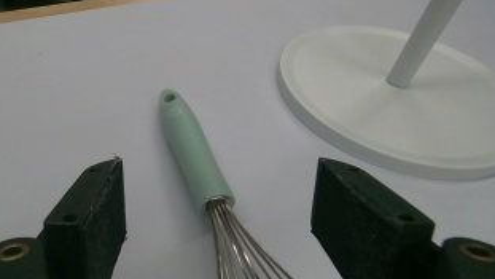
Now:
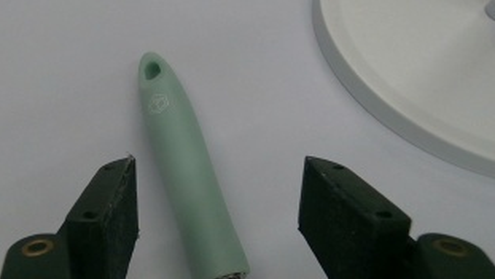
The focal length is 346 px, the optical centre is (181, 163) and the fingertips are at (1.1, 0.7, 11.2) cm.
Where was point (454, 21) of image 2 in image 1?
[366, 84]
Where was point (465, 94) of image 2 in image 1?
[376, 123]
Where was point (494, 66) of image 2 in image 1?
[393, 109]
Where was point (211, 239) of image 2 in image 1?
[207, 176]
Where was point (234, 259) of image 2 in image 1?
[223, 187]
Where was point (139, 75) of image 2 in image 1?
[159, 102]
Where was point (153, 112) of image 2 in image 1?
[170, 116]
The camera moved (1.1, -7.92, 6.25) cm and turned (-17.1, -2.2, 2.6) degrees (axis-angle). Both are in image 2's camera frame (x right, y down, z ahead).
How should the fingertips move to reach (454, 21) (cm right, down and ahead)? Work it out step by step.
Same point in image 1: (366, 84)
Lens distortion: small
Without the rotation = (366, 84) rotated by (17.1, 2.2, -2.6) degrees = (402, -51)
Shift in y = -51 - 21 = -72 px
Pixels from centre = -51 - 163 = -214 px
Depth = (focal length · move down - pixels from centre · move ahead) / shift = (346 · (-7.92) - (-214) · 6.25) / (-72) = (-2740.32 - (-1337.5)) / (-72) = -1402.82 / (-72) = 19.5 cm
Right of the camera ≈ 15.6 cm
Down from the camera ≈ -8.1 cm
Offset = (right, down, depth) - fingertips = (15.6, -8.1, 19.5) - (1.1, 0.7, 11.2) = (14.5, -8.8, 8.3) cm
Would the fingertips close on that exact spot? no
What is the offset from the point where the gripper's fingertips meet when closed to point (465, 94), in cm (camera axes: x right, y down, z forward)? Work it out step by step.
Same point in image 1: (376, 123)
Lens distortion: small
Without the rotation = (376, 123) rotated by (17.1, 2.2, -2.6) degrees = (408, -2)
Shift in y = -2 - 94 = -96 px
Pixels from centre = -2 - 163 = -165 px
Depth = (focal length · move down - pixels from centre · move ahead) / shift = (346 · (-7.92) - (-165) · 6.25) / (-96) = (-2740.32 - (-1031.25)) / (-96) = -1709.07 / (-96) = 17.8 cm
Right of the camera ≈ 14.8 cm
Down from the camera ≈ -3.6 cm
Offset = (right, down, depth) - fingertips = (14.8, -3.6, 17.8) - (1.1, 0.7, 11.2) = (13.7, -4.3, 6.6) cm
Would the fingertips close on that exact spot? no
